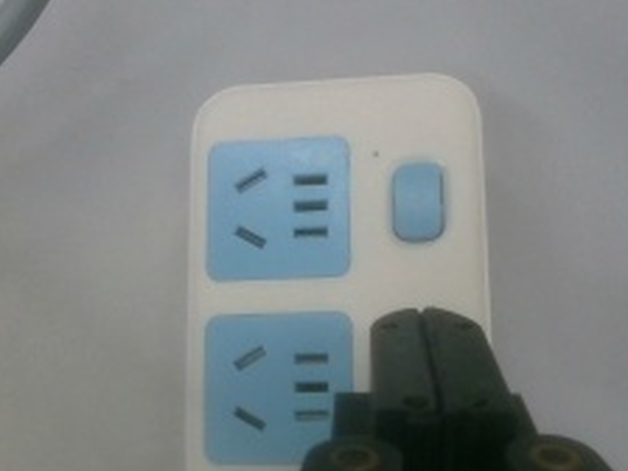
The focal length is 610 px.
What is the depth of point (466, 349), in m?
0.09
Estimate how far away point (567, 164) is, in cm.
16.7
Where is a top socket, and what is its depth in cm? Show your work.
Position in the image: (278, 180)
Edge pixels: (208, 208), (349, 208)
Span in pixels = 349 − 208 = 141 px
Real span ≈ 3.3 cm
Depth = focal length × real span / span in pixels = 610 × 3.3 / 141 = 14.3 cm
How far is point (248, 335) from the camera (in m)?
0.14
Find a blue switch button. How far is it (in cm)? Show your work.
Position in the image: (419, 194)
Edge pixels: (419, 164), (419, 239)
Span in pixels = 239 − 164 = 75 px
Real span ≈ 1.8 cm
Depth = focal length × real span / span in pixels = 610 × 1.8 / 75 = 14.6 cm
